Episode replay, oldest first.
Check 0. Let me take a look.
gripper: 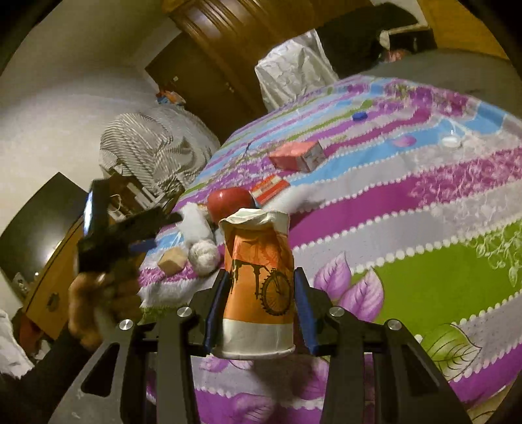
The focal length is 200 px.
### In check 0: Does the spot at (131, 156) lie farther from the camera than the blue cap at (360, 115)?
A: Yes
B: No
A

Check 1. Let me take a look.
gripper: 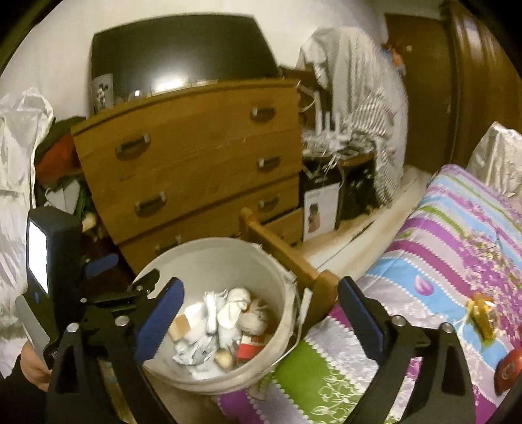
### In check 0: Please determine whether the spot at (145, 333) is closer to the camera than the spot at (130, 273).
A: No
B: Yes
B

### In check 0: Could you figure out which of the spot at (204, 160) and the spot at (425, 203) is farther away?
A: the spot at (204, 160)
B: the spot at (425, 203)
A

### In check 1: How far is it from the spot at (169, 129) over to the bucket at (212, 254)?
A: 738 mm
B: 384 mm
B

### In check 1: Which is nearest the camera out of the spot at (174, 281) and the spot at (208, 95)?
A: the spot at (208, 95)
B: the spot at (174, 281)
B

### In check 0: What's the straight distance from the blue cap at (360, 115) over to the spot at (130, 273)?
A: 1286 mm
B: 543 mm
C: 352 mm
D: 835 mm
B

